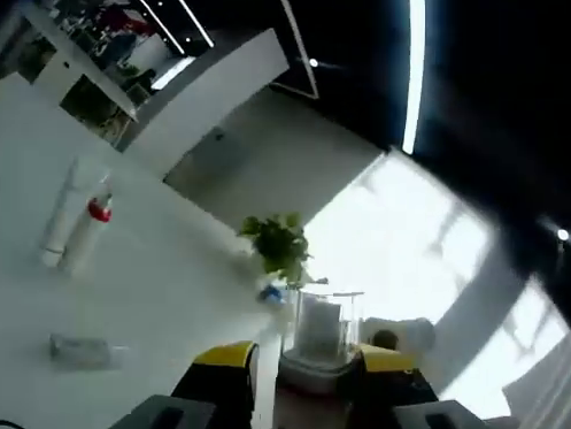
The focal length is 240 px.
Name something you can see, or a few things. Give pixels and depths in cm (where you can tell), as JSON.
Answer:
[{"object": "clear cap", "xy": [317, 324]}, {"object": "plant", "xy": [277, 244], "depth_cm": 115.3}]

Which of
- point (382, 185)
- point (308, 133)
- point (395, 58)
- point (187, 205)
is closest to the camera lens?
point (187, 205)

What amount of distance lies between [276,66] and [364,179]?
1.781 m

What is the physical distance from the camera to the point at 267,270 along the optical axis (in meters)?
1.116

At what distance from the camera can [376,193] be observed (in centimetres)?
254.3

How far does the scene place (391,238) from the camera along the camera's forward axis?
2.288 meters

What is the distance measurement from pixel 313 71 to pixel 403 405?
3.243m

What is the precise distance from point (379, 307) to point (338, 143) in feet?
6.469

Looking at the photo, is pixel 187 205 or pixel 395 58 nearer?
pixel 187 205

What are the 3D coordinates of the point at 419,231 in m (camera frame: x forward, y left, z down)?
(2.217, -1.368, 0.158)

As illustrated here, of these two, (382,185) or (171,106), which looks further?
(382,185)

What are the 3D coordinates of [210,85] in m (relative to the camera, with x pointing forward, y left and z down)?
(2.300, 0.831, -1.403)

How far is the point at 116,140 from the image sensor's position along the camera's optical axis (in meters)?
2.009

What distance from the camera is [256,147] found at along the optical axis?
3.158 meters

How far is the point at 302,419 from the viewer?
2.87 inches

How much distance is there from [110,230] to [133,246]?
7.3 centimetres

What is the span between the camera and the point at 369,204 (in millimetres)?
2516

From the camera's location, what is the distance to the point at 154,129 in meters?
2.184
